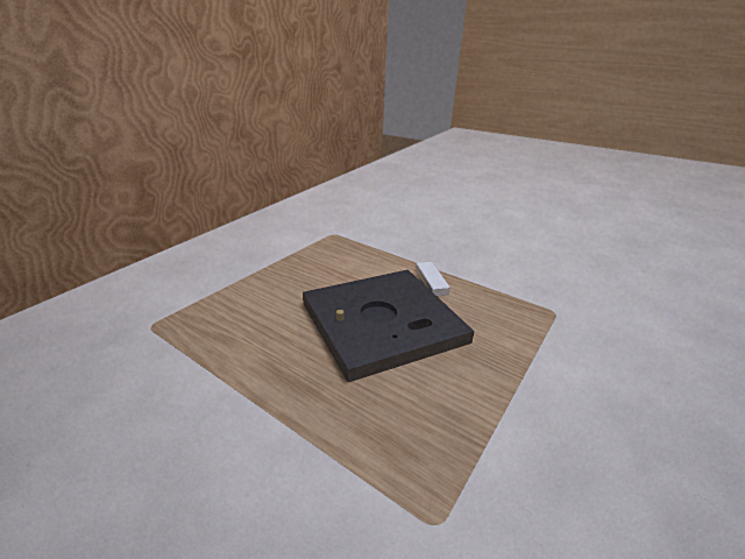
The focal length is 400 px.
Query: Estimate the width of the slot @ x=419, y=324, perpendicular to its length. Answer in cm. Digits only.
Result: 1
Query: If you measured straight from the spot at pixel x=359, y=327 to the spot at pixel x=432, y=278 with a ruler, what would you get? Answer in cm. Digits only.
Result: 11
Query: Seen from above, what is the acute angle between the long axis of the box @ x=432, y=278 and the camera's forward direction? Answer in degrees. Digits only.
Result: 14
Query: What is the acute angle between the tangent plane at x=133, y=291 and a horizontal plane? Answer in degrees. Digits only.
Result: 0
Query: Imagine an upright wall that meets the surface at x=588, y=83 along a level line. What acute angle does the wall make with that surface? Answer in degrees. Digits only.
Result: 0
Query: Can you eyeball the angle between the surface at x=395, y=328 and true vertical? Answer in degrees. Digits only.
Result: 90
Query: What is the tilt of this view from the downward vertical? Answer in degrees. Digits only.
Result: 59
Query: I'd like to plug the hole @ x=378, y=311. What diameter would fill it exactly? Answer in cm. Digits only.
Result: 3
